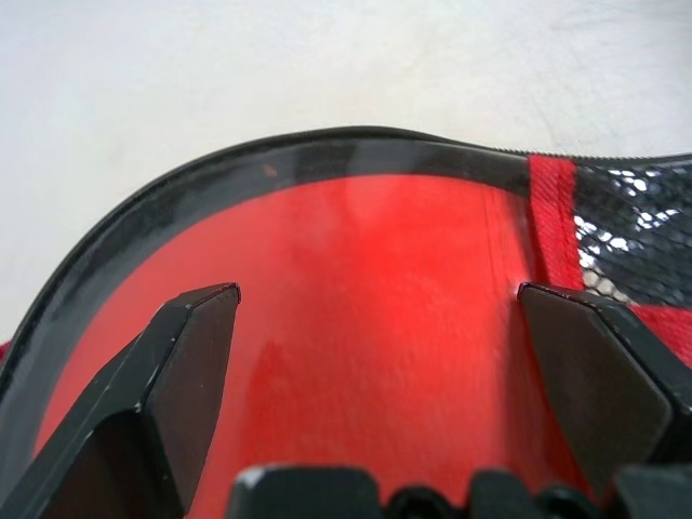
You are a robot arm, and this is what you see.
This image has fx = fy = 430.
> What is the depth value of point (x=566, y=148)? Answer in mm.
134
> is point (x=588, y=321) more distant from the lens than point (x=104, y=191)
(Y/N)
N
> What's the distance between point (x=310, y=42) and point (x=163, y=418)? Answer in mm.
184
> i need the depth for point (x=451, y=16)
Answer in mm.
179
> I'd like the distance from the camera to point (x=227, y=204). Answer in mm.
140
